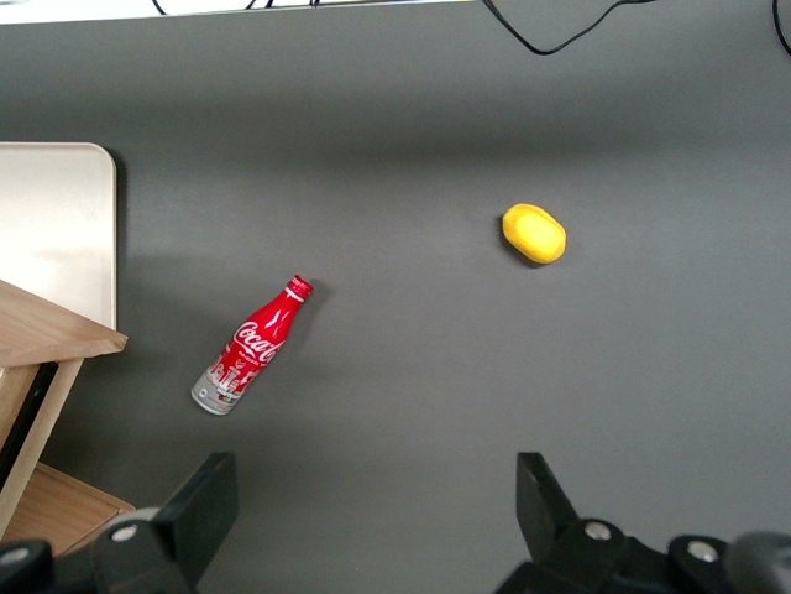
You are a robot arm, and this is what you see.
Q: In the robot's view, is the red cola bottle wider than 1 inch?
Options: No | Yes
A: Yes
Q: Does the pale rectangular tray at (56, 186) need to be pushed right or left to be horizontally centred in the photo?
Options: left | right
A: right
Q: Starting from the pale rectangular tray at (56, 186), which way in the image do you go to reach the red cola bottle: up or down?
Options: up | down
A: down
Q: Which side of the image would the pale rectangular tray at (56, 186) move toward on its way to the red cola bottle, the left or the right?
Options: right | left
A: right
